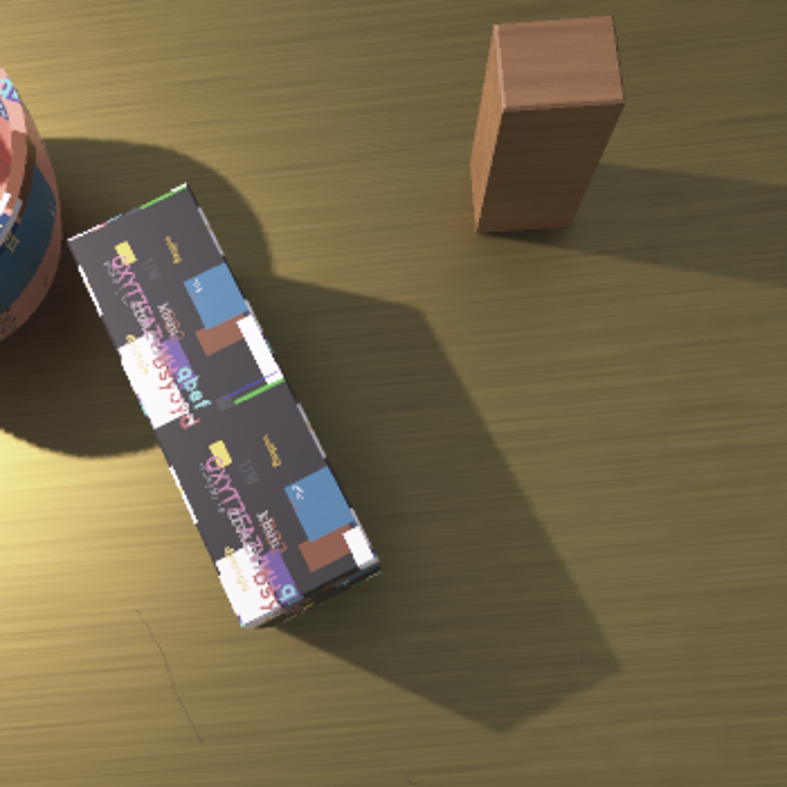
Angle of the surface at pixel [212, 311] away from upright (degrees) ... 90
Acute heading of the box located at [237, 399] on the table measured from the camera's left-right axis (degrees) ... 63
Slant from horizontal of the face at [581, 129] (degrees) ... 90
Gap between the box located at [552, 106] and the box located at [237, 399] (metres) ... 0.08
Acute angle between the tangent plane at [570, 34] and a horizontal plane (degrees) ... 0
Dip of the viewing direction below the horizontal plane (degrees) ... 75
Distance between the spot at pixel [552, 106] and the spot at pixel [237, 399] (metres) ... 0.11
